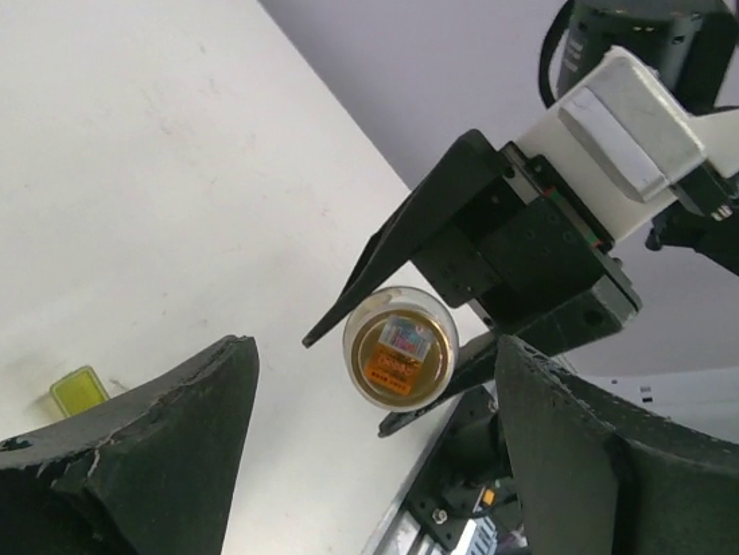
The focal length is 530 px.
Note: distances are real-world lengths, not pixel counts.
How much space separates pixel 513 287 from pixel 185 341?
0.290 meters

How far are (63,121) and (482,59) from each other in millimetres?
486

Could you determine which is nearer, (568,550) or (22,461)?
(22,461)

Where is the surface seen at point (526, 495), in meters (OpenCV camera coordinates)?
(0.034, 0.047, 0.114)

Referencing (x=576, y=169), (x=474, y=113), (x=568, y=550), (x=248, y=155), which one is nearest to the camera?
(x=568, y=550)

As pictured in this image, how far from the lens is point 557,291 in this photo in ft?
0.753

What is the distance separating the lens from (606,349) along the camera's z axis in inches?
30.22

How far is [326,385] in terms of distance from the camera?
0.500 m

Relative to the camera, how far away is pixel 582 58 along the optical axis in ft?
0.783

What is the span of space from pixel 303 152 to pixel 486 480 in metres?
0.422

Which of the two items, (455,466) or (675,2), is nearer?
(675,2)

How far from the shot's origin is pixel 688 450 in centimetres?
6.9

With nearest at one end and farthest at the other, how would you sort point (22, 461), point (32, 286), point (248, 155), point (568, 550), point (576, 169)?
point (22, 461), point (568, 550), point (576, 169), point (32, 286), point (248, 155)

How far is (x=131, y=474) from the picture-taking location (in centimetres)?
7.6

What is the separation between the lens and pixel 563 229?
8.33 inches

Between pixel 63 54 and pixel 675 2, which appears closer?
pixel 675 2

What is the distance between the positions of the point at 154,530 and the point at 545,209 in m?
0.179

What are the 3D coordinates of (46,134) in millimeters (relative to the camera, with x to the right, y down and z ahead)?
(-270, -120, 440)

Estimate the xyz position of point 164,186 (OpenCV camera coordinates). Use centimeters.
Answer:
(-19.0, -8.5, 49.1)

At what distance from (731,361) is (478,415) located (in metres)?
0.371

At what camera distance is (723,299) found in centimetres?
66.3

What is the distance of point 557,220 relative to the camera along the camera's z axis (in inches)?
8.30

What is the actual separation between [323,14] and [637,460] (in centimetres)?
79.1
